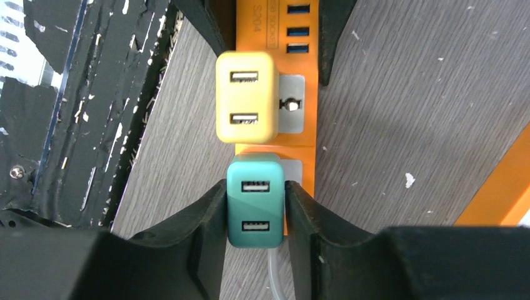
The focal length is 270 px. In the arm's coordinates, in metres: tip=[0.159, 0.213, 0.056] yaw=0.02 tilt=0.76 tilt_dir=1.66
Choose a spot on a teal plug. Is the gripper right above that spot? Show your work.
Teal plug: at (255, 202)
Where the gripper would land: (256, 186)
Error right in the image ≈ 0.002 m
Error up in the image ≈ 0.000 m
Image right, in the arm's axes = (cos(yaw), sin(yaw)) = (cos(0.02), sin(0.02)) = (1.000, 0.020)
Image up, in the arm's axes = (-sin(yaw), cos(yaw)) = (-0.020, 1.000)
Move = error right · image right + error up · image up = 0.002 · (1.000, 0.020) + 0.000 · (-0.020, 1.000) = (0.002, 0.000) m
Goal = tip + move = (0.159, 0.213) + (0.002, 0.000) = (0.161, 0.213) m
Distance to move = √(0.002² + 0.000²) = 0.002 m
Lined up (within 0.02 m)? 0.002 < 0.02, so yes
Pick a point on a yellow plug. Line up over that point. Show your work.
Yellow plug: at (247, 96)
Where the gripper would land: (256, 186)
Error right in the image ≈ -0.002 m
Error up in the image ≈ 0.046 m
Image right, in the arm's axes = (cos(yaw), sin(yaw)) = (cos(0.02), sin(0.02)) = (1.000, 0.020)
Image up, in the arm's axes = (-sin(yaw), cos(yaw)) = (-0.020, 1.000)
Move = error right · image right + error up · image up = -0.002 · (1.000, 0.020) + 0.046 · (-0.020, 1.000) = (-0.003, 0.046) m
Goal = tip + move = (0.159, 0.213) + (-0.003, 0.046) = (0.156, 0.259) m
Distance to move = √((-0.003)² + 0.046²) = 0.046 m
Lined up before moving (within 0.02 m)? 0.046 ≥ 0.02, so no
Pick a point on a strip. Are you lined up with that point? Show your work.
Strip: at (300, 140)
Where the gripper would land: (256, 186)
Error right in the image ≈ 0.025 m
Error up in the image ≈ 0.023 m
Image right, in the arm's axes = (cos(yaw), sin(yaw)) = (cos(0.02), sin(0.02)) = (1.000, 0.020)
Image up, in the arm's axes = (-sin(yaw), cos(yaw)) = (-0.020, 1.000)
Move = error right · image right + error up · image up = 0.025 · (1.000, 0.020) + 0.023 · (-0.020, 1.000) = (0.025, 0.024) m
Goal = tip + move = (0.159, 0.213) + (0.025, 0.024) = (0.184, 0.237) m
Distance to move = √(0.025² + 0.024²) = 0.035 m
Lined up (within 0.02 m)? 0.035 ≥ 0.02, so no
